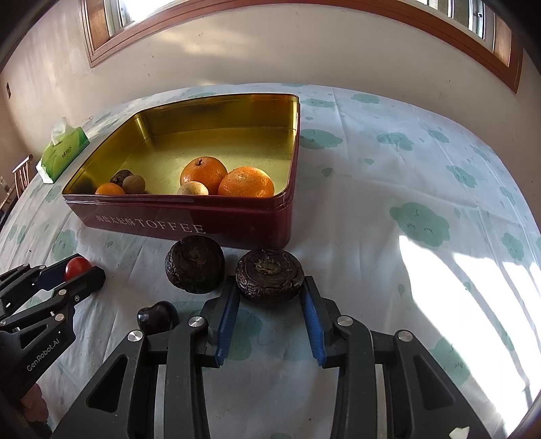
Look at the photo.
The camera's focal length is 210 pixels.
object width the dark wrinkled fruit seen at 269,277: 3.7 cm.
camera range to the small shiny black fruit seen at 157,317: 9.9 cm.
